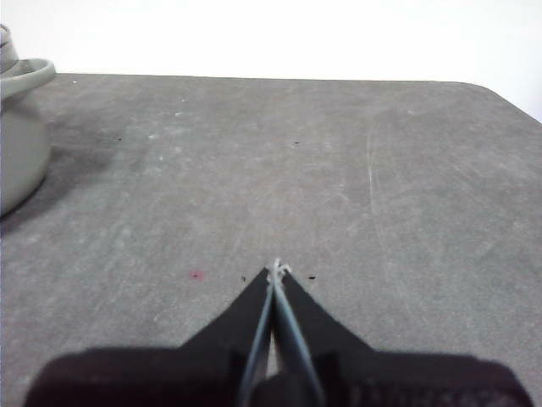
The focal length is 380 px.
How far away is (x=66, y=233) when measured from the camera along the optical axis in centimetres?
32.9

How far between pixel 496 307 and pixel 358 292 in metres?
0.098

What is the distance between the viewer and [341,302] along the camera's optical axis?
0.904ft

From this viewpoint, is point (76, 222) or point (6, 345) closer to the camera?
point (6, 345)

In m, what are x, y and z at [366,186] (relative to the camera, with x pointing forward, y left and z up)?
(0.412, -0.095, 0.017)

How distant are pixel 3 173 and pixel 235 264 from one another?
20.2 centimetres

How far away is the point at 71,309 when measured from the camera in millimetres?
263

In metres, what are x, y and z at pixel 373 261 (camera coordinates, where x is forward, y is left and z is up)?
(0.312, -0.079, -0.048)

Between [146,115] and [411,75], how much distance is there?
0.485 meters

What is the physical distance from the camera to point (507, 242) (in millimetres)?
338

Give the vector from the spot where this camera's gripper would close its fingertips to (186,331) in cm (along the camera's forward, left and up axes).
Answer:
(12.9, 6.1, -5.5)

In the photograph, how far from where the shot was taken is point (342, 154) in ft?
1.551

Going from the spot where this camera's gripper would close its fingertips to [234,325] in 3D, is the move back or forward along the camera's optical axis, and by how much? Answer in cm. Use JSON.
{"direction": "back", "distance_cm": 3.6}

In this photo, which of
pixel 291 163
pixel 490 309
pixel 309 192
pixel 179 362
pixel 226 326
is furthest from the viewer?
pixel 291 163

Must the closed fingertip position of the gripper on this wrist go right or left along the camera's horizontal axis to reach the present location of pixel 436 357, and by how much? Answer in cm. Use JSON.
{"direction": "right", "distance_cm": 2.3}

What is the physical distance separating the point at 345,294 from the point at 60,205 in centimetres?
27.6

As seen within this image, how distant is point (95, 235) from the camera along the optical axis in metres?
0.329

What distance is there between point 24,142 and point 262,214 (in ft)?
0.709

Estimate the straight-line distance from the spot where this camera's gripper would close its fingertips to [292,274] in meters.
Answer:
0.177

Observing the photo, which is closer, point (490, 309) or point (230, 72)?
point (490, 309)

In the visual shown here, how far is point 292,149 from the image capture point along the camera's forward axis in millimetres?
480

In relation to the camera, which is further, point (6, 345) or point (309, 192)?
point (309, 192)

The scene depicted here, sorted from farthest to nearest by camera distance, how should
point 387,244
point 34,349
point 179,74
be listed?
point 179,74 > point 387,244 > point 34,349

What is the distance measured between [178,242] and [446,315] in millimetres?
215

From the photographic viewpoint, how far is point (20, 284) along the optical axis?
0.280 meters

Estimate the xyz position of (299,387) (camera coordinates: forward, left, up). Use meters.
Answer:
(0.082, -0.005, -0.040)

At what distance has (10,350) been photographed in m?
0.235
